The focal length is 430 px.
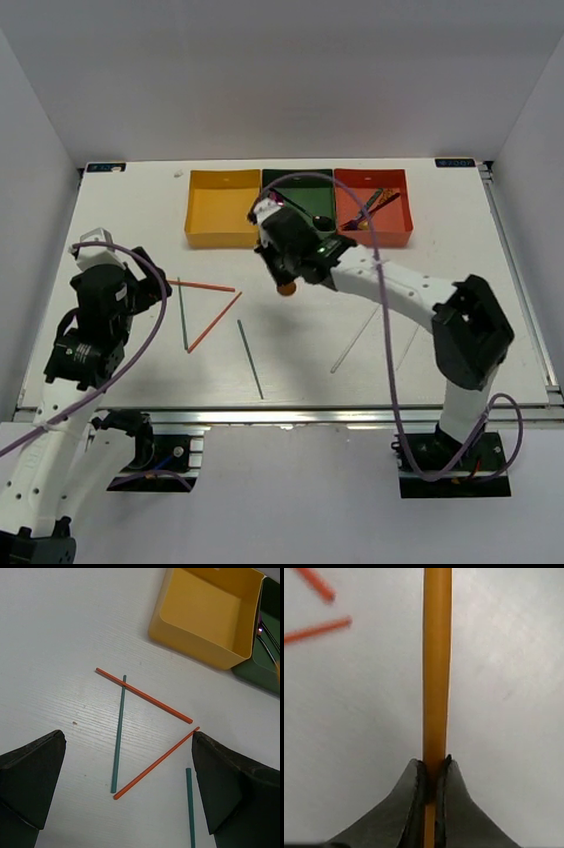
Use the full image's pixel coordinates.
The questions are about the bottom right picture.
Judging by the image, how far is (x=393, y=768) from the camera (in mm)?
264

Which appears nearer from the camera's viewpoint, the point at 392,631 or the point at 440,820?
the point at 440,820

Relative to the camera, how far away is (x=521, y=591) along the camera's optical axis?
247 mm

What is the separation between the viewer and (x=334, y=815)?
0.881 ft

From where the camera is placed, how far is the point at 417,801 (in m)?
0.10

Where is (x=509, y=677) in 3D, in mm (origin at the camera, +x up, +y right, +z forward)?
(18, 52, 254)

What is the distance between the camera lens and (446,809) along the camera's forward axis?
0.313 feet

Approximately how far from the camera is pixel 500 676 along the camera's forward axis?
0.25 meters

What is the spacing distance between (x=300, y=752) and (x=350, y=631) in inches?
3.14

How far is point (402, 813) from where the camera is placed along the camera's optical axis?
9.4 cm

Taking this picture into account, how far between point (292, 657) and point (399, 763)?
0.292ft

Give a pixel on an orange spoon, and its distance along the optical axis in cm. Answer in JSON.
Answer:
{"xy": [437, 606], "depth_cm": 12.4}

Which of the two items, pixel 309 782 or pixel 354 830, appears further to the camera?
pixel 309 782

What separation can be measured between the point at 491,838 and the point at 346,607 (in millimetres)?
201

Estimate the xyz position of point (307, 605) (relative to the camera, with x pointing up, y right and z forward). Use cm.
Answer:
(5.9, -6.7, 25.4)

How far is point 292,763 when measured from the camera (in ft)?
0.87

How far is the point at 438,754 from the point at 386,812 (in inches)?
1.67

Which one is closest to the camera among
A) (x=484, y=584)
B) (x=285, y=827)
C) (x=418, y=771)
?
(x=418, y=771)
